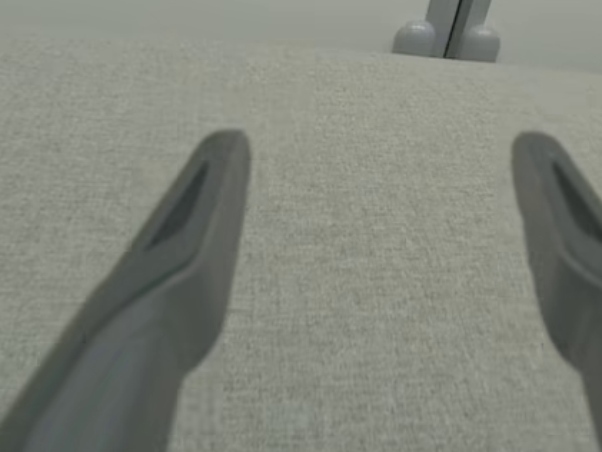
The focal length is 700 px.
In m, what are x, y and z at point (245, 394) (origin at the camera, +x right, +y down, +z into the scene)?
(-0.015, 0.046, 0.211)

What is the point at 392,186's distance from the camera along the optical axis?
0.929ft

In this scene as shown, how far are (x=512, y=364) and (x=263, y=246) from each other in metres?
0.092

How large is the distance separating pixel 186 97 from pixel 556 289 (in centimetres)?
26.5

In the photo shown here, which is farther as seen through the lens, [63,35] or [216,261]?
[63,35]

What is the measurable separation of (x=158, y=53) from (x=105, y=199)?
0.123 metres

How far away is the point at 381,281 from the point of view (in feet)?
0.804

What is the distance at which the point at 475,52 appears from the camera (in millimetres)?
693

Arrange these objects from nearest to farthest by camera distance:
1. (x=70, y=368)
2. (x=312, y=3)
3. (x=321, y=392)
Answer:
(x=70, y=368) → (x=321, y=392) → (x=312, y=3)

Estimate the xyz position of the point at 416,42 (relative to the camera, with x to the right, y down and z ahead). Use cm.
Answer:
(11.5, -18.4, 67.5)

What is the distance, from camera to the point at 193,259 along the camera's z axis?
84 mm

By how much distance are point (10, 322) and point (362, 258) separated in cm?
11.1

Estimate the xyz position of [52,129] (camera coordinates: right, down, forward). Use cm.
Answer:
(-9.9, -4.0, 29.4)

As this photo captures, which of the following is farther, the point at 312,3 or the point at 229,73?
the point at 312,3

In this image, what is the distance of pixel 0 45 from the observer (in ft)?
1.146

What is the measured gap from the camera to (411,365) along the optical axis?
22.1 centimetres

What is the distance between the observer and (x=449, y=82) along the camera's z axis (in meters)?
0.361

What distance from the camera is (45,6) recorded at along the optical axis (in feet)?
2.136

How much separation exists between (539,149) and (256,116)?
0.230 m

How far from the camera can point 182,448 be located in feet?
0.652

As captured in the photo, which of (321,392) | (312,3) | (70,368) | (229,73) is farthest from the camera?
(312,3)

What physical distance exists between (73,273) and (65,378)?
0.562 feet
